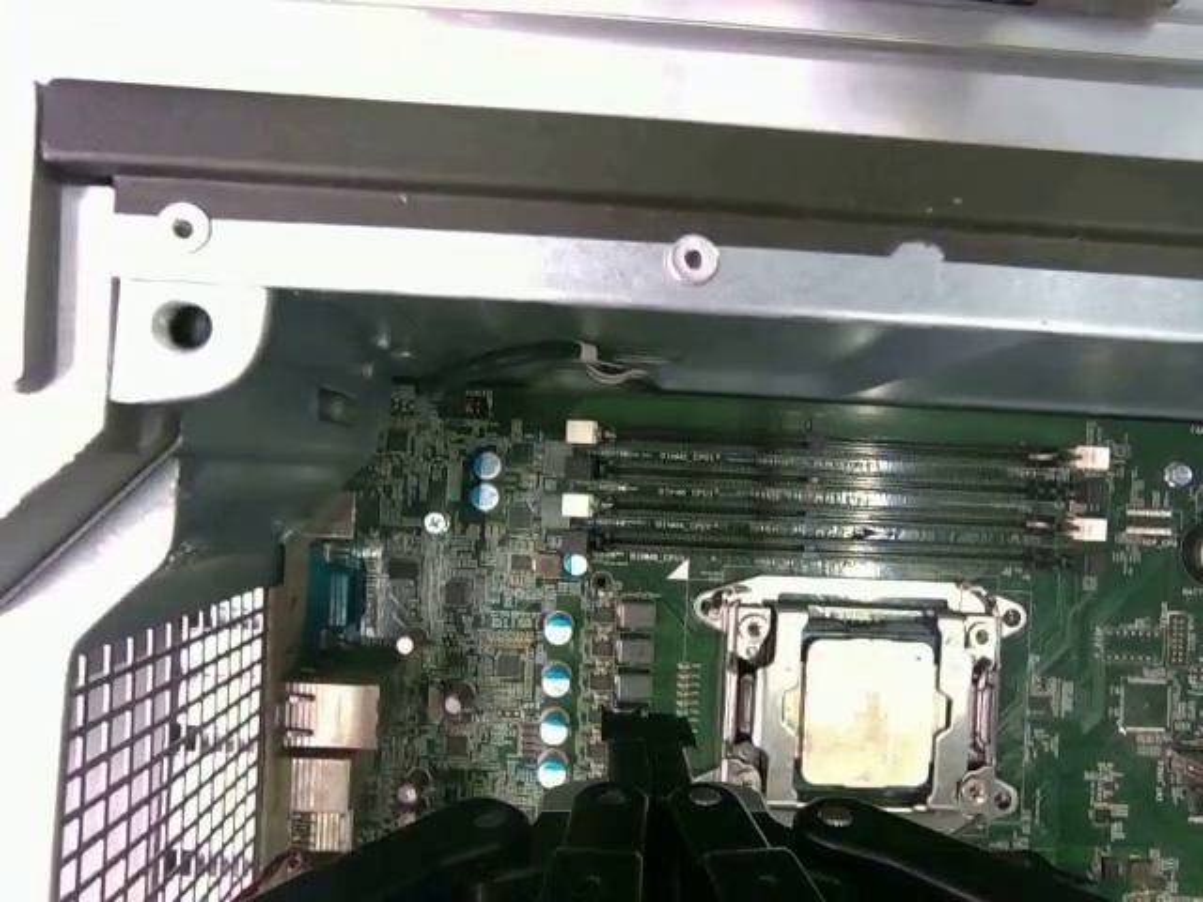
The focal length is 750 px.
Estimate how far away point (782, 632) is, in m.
0.220
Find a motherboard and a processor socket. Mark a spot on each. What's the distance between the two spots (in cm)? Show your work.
Motherboard: at (921, 611), depth ≈ 22.4 cm
Processor socket: at (858, 681), depth ≈ 22.0 cm
Gap across the image ≈ 2.9 cm
Depth gap = 22.4 - 22.0 = 0.4 cm
Straight-line distance = sqrt(gap across the image^2 + depth gap^2) = sqrt(2.9^2 + 0.4^2) = 2.9 cm
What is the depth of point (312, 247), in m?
0.073
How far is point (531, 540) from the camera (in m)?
0.224
